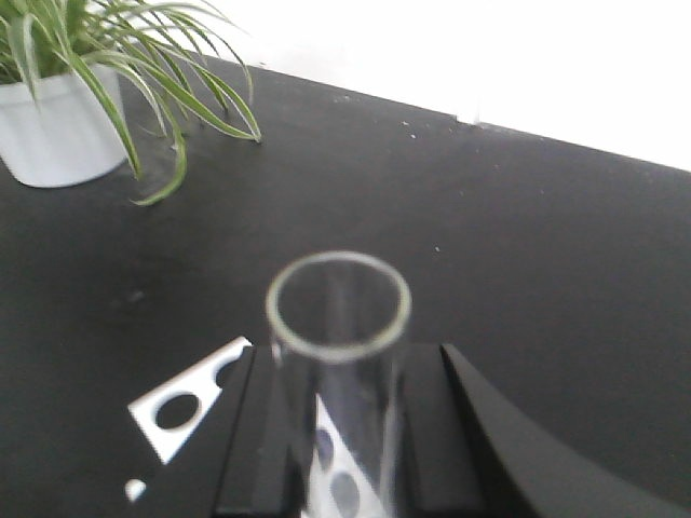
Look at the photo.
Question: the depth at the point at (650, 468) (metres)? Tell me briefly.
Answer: The distance from the camera to the point at (650, 468) is 0.329 metres.

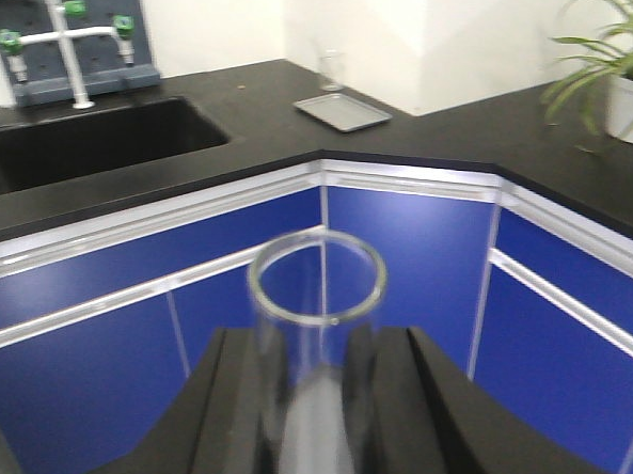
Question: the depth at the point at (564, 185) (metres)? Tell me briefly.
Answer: The distance from the camera to the point at (564, 185) is 0.953 metres.

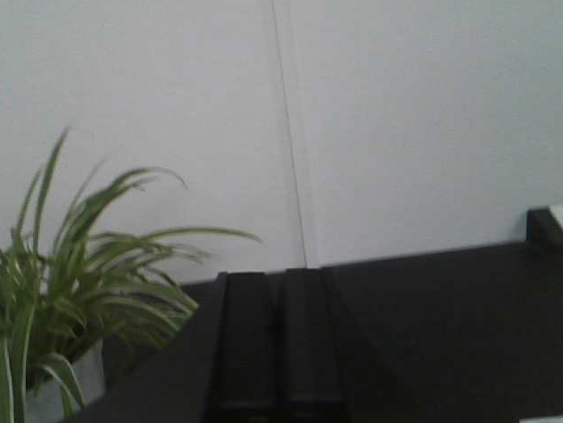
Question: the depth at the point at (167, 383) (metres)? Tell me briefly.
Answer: The distance from the camera to the point at (167, 383) is 0.073 metres.

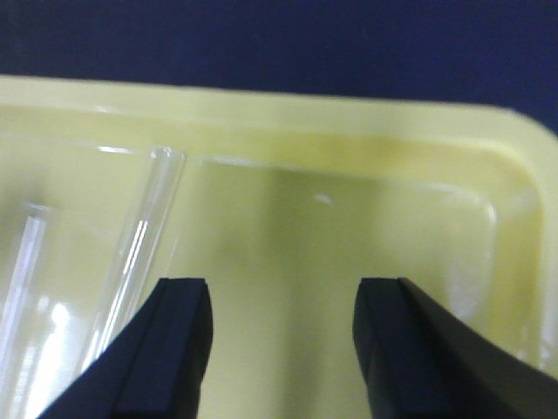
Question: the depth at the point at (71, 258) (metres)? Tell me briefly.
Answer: The distance from the camera to the point at (71, 258) is 0.225 metres.

